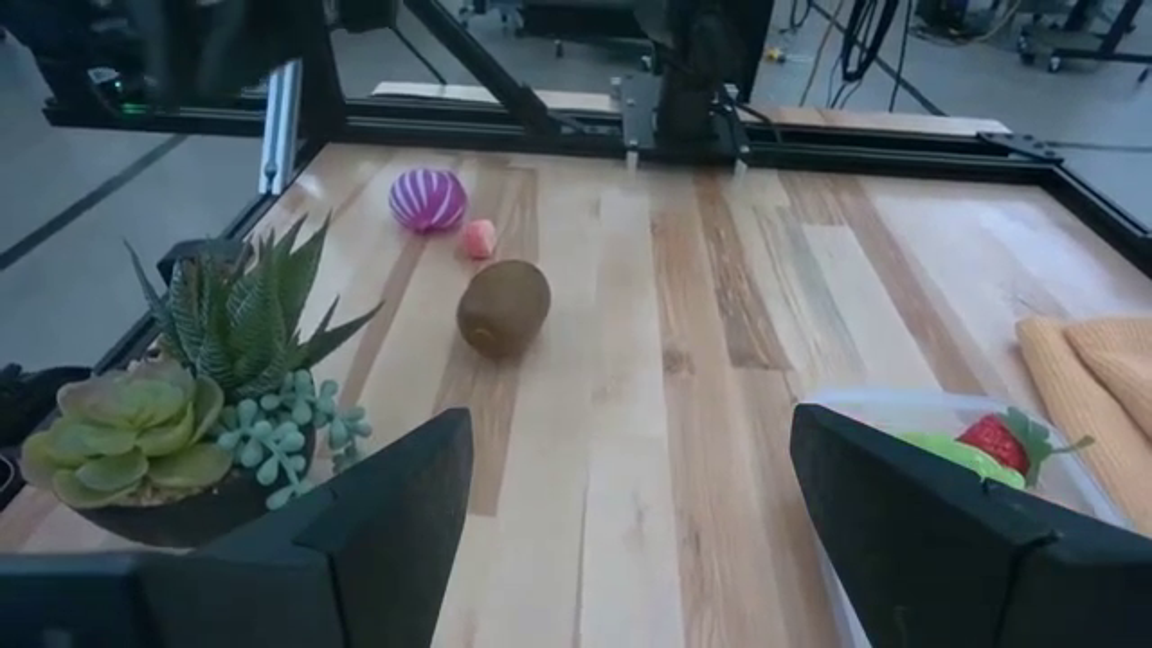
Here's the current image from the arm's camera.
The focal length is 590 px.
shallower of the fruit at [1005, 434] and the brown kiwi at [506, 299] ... the fruit
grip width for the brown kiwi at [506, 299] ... 5 centimeters
